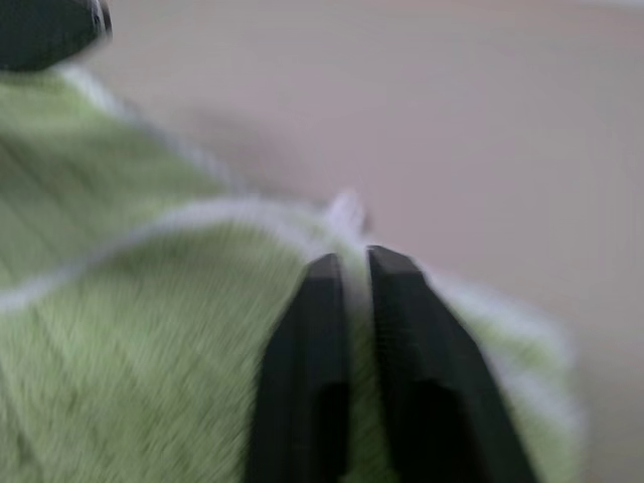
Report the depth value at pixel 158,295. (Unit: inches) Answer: 3.9
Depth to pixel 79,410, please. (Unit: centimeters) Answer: 8.0
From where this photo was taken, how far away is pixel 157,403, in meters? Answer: 0.080
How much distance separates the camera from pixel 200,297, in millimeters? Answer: 97
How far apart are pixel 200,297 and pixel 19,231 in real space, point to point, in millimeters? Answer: 70
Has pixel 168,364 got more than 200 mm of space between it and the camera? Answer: no
